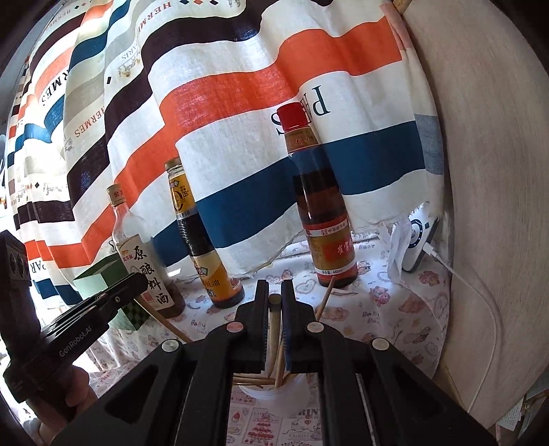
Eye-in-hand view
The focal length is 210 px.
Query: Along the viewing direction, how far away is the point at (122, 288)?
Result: Roughly 142 millimeters.
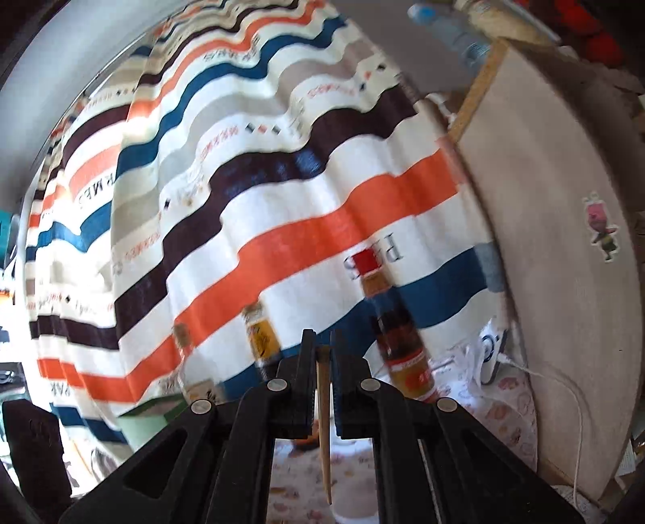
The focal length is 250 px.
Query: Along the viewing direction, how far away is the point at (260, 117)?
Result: Roughly 362 millimeters.
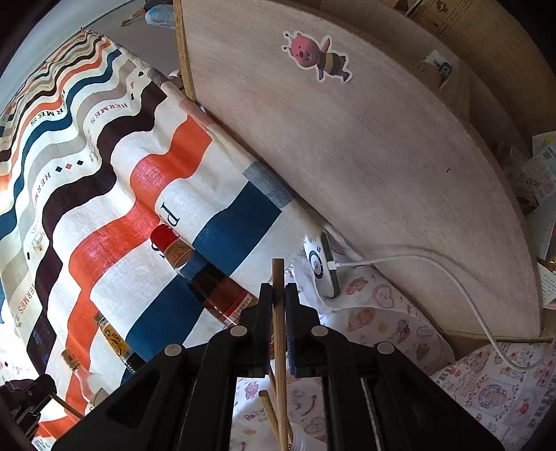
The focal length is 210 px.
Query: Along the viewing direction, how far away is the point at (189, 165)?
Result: Roughly 285 millimeters.
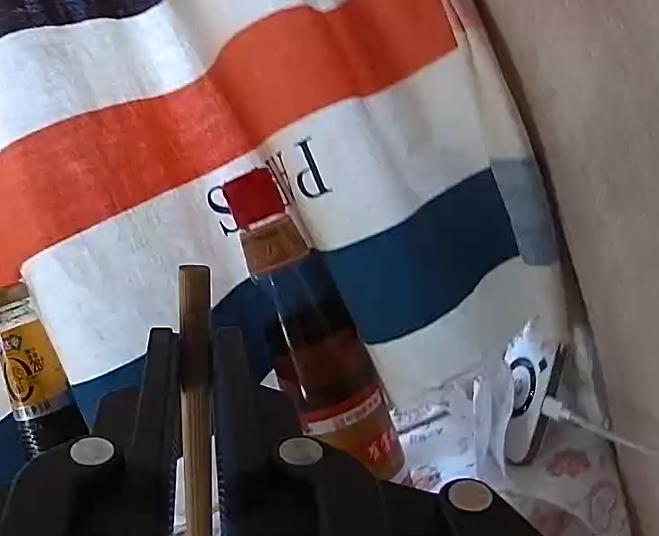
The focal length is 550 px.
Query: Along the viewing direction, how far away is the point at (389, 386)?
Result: Roughly 349 millimeters.
